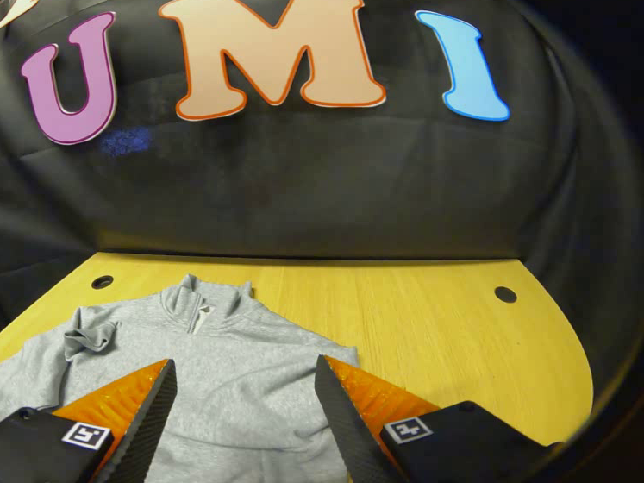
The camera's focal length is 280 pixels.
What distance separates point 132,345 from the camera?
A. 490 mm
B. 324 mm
B.
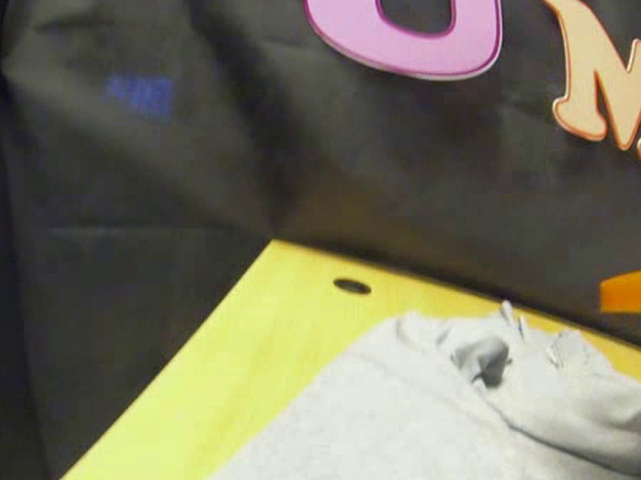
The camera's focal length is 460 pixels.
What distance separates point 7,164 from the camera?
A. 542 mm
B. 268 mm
A.
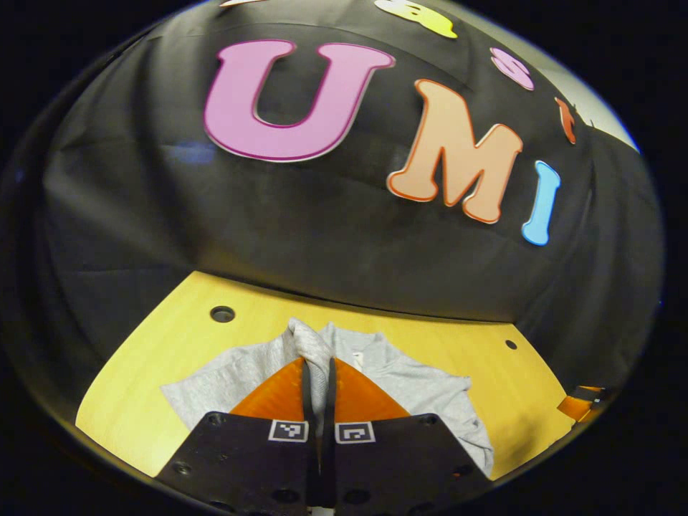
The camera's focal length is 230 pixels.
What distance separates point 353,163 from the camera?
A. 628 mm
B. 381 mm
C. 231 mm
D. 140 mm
B.
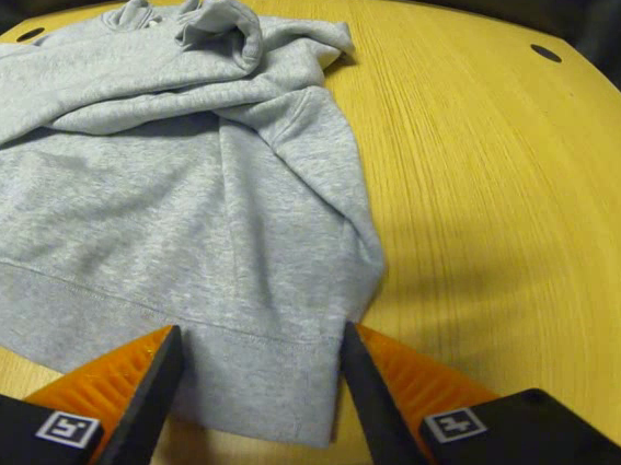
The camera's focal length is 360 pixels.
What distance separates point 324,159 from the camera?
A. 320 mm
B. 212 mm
B.
